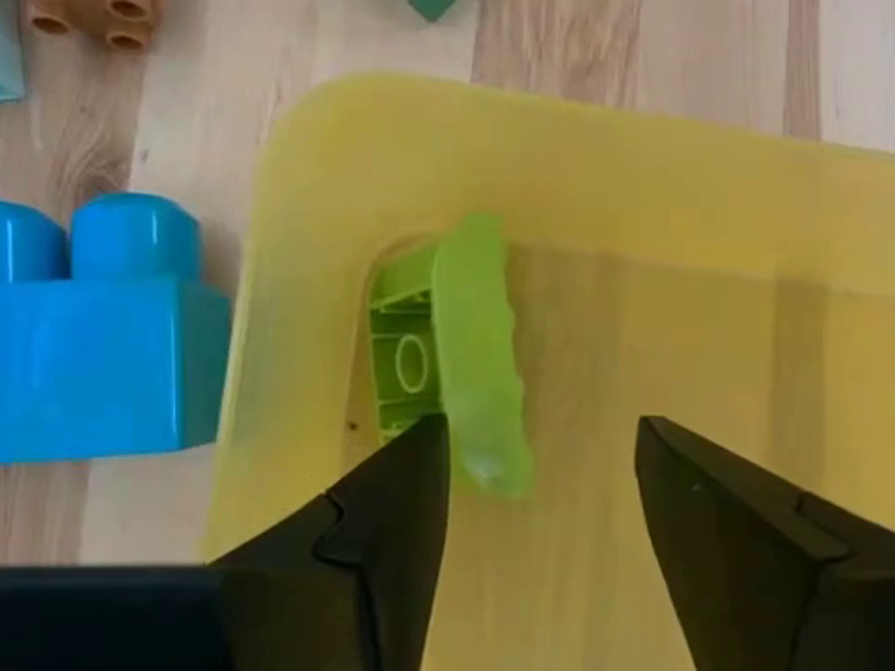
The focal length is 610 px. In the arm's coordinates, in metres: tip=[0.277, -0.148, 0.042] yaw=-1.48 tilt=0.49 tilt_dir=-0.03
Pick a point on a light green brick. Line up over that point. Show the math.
Light green brick: pixel (452, 355)
Going straight down, the gripper lands at: (518, 440)
Offset right in the image ≈ -0.018 m
Offset up in the image ≈ 0.017 m
Image right, in the arm's axes = (cos(yaw), sin(yaw)) = (cos(-1.48), sin(-1.48)) = (0.091, -0.996)
Image up, in the arm's axes = (-sin(yaw), cos(yaw)) = (0.996, 0.091)
Move = offset right × image right + offset up × image up = -0.018 × (0.091, -0.996) + 0.017 × (0.996, 0.091) = (0.015, 0.019) m
New position = tip + move = (0.277, -0.148) + (0.015, 0.019) = (0.292, -0.129) m
Distance to move = √(0.015² + 0.019²) = 0.024 m
Already lined up (within 0.02 m)? 0.024 ≥ 0.02, so no
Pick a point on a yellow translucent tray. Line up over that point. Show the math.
Yellow translucent tray: pixel (735, 319)
Going straight down, the gripper lands at: (518, 440)
Offset right in the image ≈ 0.065 m
Offset up in the image ≈ 0.034 m
Image right, in the arm's axes = (cos(yaw), sin(yaw)) = (cos(-1.48), sin(-1.48)) = (0.091, -0.996)
Image up, in the arm's axes = (-sin(yaw), cos(yaw)) = (0.996, 0.091)
Move = offset right × image right + offset up × image up = 0.065 × (0.091, -0.996) + 0.034 × (0.996, 0.091) = (0.040, -0.062) m
New position = tip + move = (0.277, -0.148) + (0.040, -0.062) = (0.317, -0.210) m
Distance to move = √(0.040² + (-0.062)²) = 0.074 m
Already lined up (within 0.02 m)? 0.074 ≥ 0.02, so no
